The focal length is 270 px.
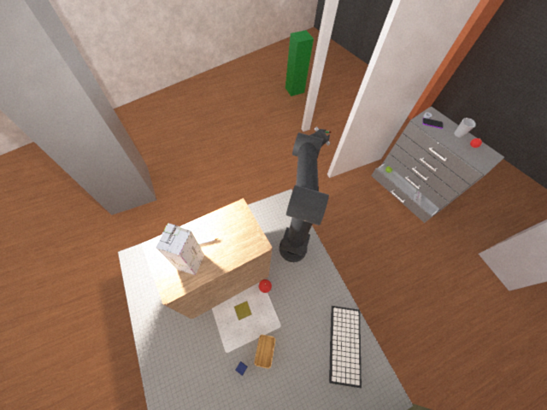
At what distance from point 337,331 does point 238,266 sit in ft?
1.943

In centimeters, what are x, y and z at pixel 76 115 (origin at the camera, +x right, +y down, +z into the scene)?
(-101.7, -46.1, 139.1)

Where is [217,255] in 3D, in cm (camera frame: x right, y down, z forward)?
(-19.3, 17.5, 92.8)

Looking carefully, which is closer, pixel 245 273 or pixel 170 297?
pixel 170 297

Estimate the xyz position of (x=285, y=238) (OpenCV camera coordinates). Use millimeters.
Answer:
(53, 154, 1230)

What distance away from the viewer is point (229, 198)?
228.2 cm

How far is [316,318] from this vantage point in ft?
3.994

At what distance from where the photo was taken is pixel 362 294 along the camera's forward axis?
194.9 centimetres

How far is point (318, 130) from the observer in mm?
1304

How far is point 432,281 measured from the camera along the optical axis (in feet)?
6.624

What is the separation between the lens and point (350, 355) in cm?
113.6

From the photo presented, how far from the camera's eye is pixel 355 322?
1201mm

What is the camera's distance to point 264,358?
3.702ft

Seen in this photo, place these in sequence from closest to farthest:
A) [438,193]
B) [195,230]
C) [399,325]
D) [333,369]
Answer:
1. [195,230]
2. [333,369]
3. [399,325]
4. [438,193]

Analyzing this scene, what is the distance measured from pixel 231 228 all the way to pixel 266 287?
393 millimetres

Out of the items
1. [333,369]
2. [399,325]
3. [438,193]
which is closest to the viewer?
[333,369]

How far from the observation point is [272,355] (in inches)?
43.85

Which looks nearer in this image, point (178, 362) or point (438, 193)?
point (178, 362)

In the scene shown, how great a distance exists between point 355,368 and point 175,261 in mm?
870

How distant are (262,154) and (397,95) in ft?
3.969

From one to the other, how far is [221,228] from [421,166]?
5.890 feet

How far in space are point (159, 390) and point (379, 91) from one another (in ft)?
6.361
